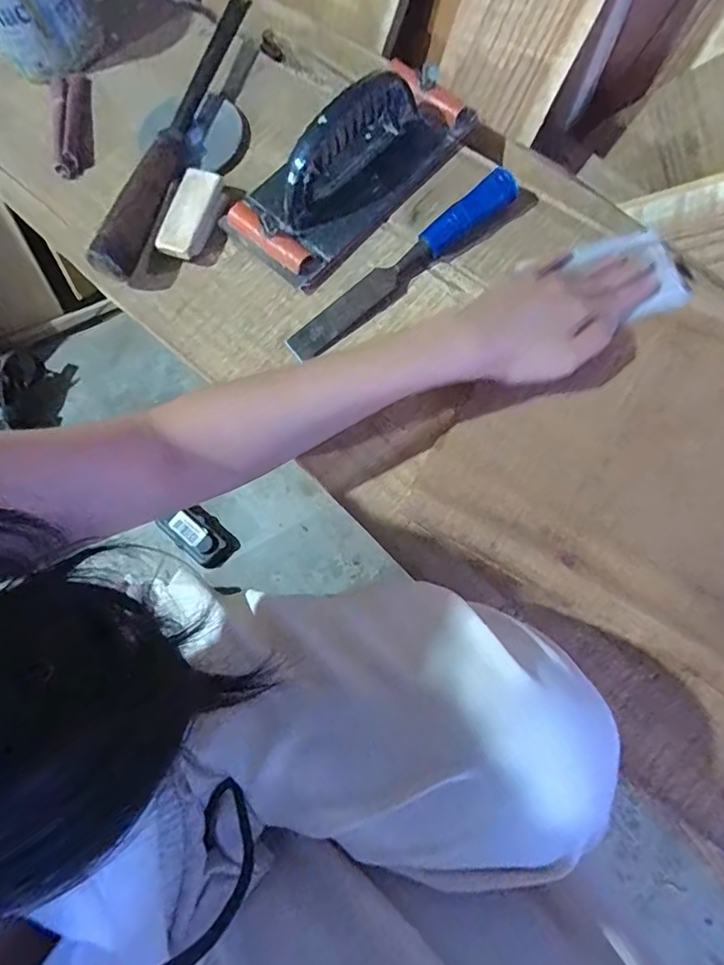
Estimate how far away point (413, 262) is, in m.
0.412
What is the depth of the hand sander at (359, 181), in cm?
43.2
